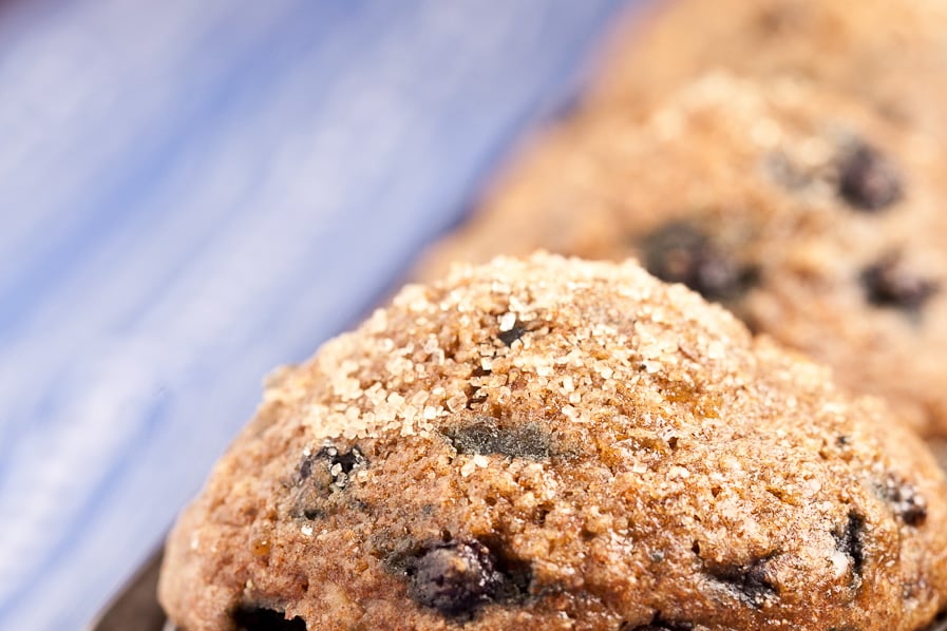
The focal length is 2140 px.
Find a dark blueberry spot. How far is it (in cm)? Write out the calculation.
Location: (696, 263)
Opposite edges: (642, 240), (751, 287)
Size in the image = sqrt((751 - 642)^2 + (287 - 240)^2) = 119 px
True size ≈ 1.4 cm
Distance from the camera = focal length * true size / size in the image = 2140 * 1.4 / 119 = 25.2 cm
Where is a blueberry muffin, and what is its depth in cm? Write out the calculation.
Location: (560, 507)
Opposite edges: (173, 532), (946, 488)
Size in the image = sqrt((946 - 173)^2 + (532 - 488)^2) = 774 px
True size ≈ 6.7 cm
Distance from the camera = focal length * true size / size in the image = 2140 * 6.7 / 774 = 18.5 cm
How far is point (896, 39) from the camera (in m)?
0.300
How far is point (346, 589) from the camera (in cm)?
18.2
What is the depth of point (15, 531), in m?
0.298
